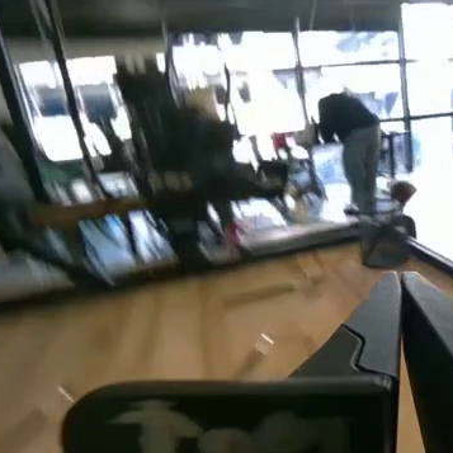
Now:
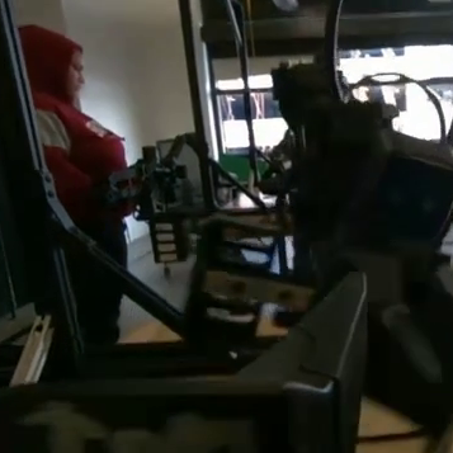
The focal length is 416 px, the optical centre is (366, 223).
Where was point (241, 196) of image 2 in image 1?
[79, 191]
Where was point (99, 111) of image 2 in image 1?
out of view
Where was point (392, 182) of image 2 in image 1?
moved
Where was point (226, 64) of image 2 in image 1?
[33, 50]
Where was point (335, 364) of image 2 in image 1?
on the gripper
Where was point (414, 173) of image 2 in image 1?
moved
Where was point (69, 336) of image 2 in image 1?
out of view
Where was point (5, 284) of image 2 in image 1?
out of view
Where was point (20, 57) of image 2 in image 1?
out of view
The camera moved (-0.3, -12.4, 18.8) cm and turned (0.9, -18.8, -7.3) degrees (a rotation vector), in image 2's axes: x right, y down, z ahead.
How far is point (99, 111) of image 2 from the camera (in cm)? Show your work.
Match in image 1: out of view, so can't triangulate
Depth by eye ≈ 327.3 cm
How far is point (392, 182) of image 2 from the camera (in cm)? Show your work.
Match in image 1: it moved, so can't triangulate
Depth by eye ≈ 19.4 cm
